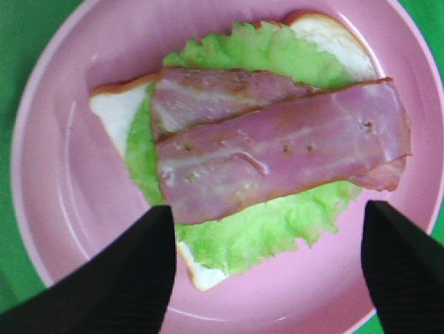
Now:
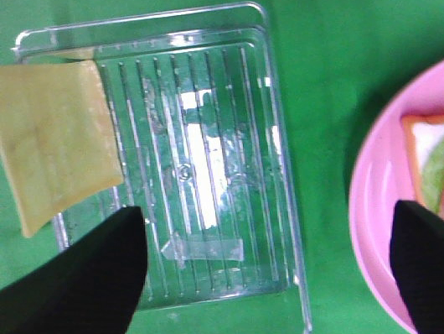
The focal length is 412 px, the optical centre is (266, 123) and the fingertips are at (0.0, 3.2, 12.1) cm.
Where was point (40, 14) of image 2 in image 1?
out of view
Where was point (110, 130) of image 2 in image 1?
out of view
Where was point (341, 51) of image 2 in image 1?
out of view
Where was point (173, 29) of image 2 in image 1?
out of view
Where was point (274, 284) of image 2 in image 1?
out of view
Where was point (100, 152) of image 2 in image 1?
out of view
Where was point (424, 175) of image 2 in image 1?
[130, 166]
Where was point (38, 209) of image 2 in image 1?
out of view
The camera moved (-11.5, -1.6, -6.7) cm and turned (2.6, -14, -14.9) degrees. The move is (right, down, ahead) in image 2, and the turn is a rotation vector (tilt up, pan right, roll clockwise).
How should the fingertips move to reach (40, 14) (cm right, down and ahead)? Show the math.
In image 1: out of view, so can't triangulate
Depth ≈ 25.7 cm
Right of the camera ≈ -13.9 cm
Down from the camera ≈ -6.7 cm
From the fingertips = (right, down, depth) - fingertips = (-13.9, -6.7, 25.7) - (0.0, 3.2, 12.1) = (-13.9, -9.9, 13.6) cm
Between the fingers? no
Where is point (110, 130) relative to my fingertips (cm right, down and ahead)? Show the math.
In image 1: out of view, so can't triangulate
Depth ≈ 26.8 cm
Right of the camera = (x - centre x) × depth / focal length = (110 - 266) × 26.8 / 412 = -10.1 cm
Down from the camera = (y - centre y) × depth / focal length = (130 - 123) × 26.8 / 412 = 0.5 cm
From the fingertips = (right, down, depth) - fingertips = (-10.1, 0.5, 26.8) - (0.0, 3.2, 12.1) = (-10.1, -2.7, 14.7) cm
Between the fingers? no
